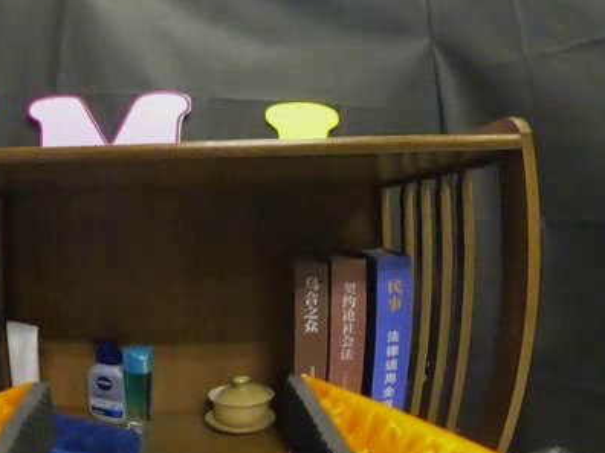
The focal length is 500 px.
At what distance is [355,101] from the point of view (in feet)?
3.713

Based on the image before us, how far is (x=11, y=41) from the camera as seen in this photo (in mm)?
947

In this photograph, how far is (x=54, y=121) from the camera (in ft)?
3.110

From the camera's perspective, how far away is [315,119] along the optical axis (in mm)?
1100

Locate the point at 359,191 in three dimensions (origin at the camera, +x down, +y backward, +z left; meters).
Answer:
(-0.056, -0.717, -0.084)

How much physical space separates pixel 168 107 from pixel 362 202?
539 mm

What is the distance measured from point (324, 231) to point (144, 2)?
813mm

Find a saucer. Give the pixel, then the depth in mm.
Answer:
(240,426), 581 mm

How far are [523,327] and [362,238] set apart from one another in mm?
368

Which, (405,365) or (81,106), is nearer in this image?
(405,365)

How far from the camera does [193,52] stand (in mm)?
1054

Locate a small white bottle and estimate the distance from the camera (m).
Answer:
(106,385), 0.593 m

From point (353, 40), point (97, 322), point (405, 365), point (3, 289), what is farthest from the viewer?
point (353, 40)

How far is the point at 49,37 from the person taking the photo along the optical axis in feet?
3.192

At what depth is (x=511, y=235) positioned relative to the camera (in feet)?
1.287

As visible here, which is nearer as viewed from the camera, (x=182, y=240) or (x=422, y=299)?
(x=422, y=299)

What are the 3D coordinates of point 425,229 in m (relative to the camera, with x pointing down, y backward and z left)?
(0.006, -0.558, -0.141)

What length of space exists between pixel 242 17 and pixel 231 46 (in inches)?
4.01

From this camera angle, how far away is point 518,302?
1.239 feet
